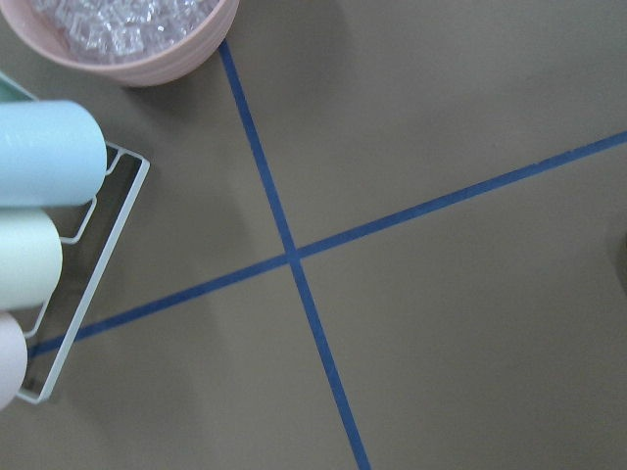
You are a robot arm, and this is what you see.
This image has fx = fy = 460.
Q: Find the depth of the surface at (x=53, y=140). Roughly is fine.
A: 12 in
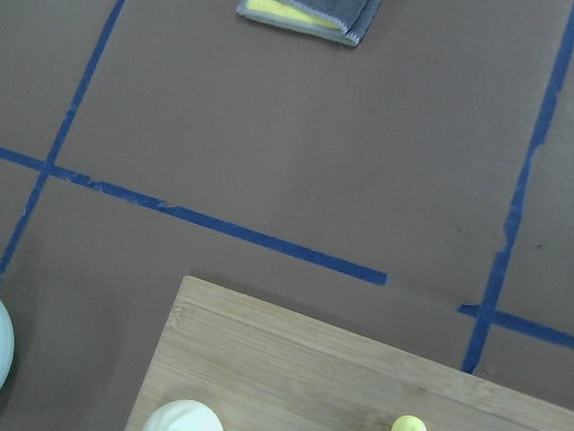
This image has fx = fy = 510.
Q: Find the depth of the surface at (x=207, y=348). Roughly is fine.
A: 14 in
